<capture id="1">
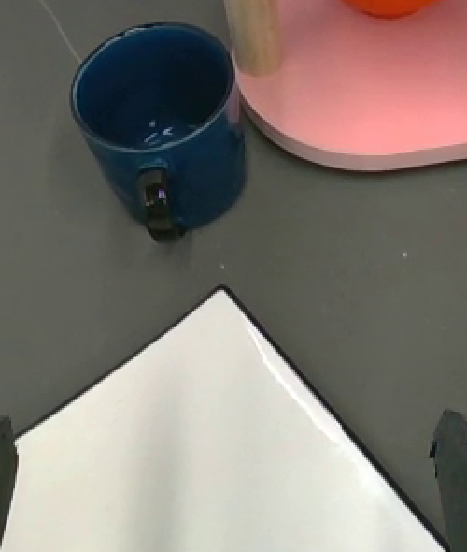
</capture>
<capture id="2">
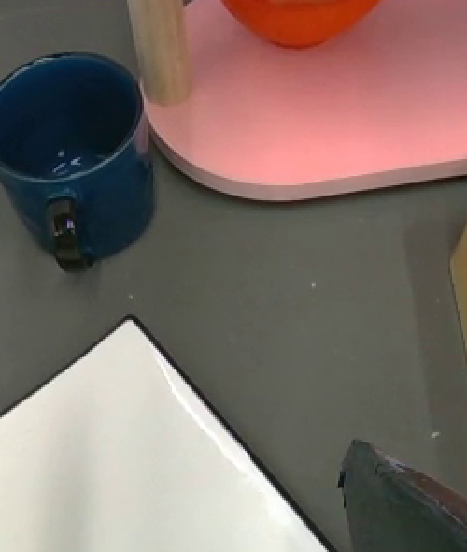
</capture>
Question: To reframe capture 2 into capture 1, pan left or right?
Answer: left

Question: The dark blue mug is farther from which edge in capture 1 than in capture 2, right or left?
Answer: left

